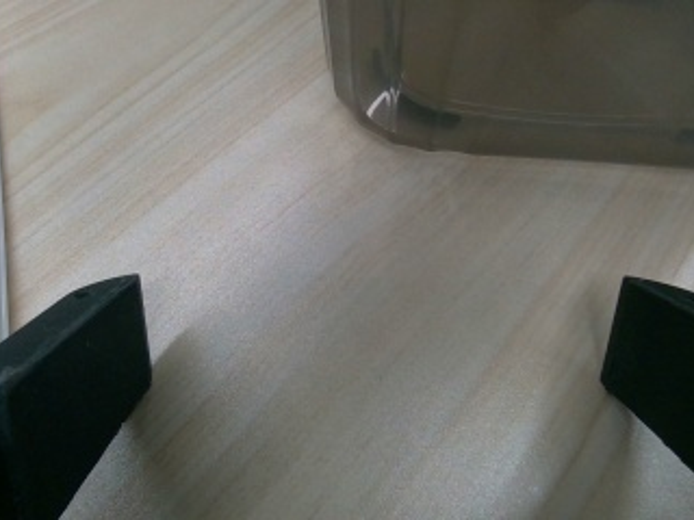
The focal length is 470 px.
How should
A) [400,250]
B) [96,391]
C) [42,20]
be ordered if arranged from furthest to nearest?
[42,20] > [400,250] > [96,391]

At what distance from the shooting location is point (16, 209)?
0.382ft

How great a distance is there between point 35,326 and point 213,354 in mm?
41

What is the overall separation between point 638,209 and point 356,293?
0.077 metres

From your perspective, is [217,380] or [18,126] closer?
[217,380]

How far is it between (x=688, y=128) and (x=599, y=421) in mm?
91

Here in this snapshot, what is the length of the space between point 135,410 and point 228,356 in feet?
0.071

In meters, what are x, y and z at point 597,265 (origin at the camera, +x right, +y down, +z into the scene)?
(0.061, 0.001, 0.115)

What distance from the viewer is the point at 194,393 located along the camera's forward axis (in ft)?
0.323

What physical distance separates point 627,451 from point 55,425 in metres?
0.104

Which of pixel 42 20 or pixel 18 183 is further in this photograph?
pixel 42 20

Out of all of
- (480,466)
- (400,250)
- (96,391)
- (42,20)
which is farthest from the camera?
(42,20)

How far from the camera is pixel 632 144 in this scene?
0.132 metres

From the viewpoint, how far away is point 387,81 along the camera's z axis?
5.50 inches

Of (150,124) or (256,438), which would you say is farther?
(150,124)

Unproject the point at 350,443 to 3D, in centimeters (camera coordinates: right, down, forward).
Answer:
(0.1, 3.7, 9.5)

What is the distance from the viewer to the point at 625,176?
0.419 ft

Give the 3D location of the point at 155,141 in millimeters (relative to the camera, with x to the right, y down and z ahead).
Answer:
(-53, -32, 127)

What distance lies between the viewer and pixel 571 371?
0.340 feet

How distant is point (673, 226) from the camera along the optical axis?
121 millimetres

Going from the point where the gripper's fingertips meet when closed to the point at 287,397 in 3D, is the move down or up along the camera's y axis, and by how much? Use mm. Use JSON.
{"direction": "down", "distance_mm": 21}

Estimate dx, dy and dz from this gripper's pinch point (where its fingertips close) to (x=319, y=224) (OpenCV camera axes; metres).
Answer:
(-0.013, -0.016, 0.004)

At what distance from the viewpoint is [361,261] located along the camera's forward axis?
114 millimetres

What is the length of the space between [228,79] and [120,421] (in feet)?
0.333

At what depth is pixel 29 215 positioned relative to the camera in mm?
116

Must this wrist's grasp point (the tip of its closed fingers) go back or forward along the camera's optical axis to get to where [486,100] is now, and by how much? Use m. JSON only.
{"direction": "forward", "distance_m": 0.024}

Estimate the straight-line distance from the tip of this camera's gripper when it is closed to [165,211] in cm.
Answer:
5.6
